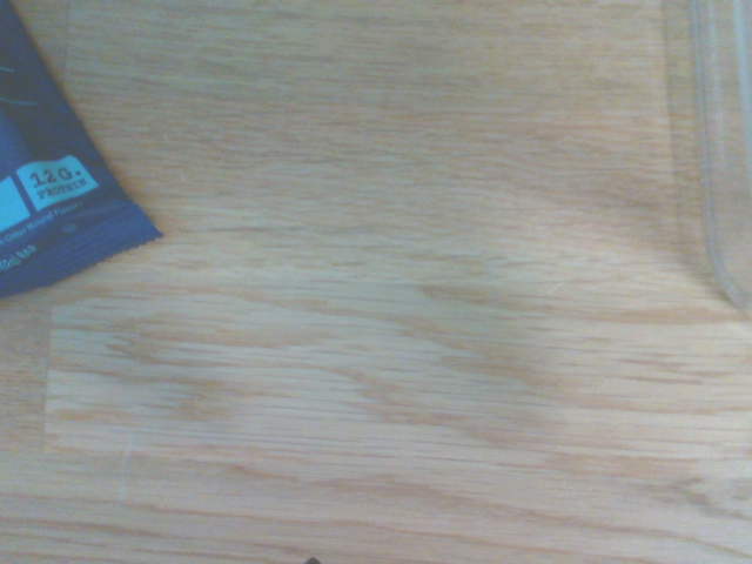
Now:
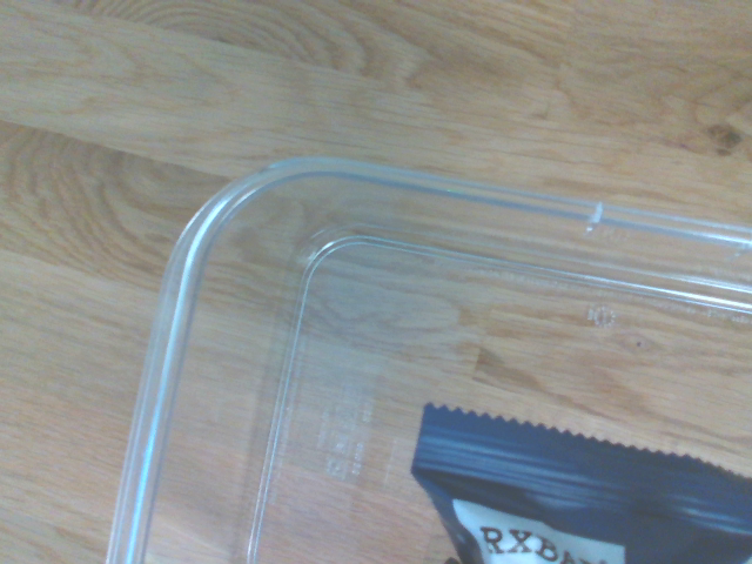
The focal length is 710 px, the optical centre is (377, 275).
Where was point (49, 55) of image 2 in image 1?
out of view
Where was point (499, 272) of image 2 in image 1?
out of view
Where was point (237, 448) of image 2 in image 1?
[655, 112]
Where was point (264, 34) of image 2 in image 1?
out of view
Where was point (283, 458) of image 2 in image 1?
[724, 110]
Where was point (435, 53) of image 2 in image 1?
out of view
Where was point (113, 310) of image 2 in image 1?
out of view
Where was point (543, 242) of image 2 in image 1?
out of view
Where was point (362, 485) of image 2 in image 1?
out of view
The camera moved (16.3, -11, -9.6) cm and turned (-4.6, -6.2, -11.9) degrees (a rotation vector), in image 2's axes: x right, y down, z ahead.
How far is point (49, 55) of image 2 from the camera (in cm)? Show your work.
In image 1: out of view, so can't triangulate
Estimated depth ≈ 29.1 cm
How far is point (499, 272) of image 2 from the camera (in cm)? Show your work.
In image 1: out of view, so can't triangulate
Estimated depth ≈ 26.8 cm
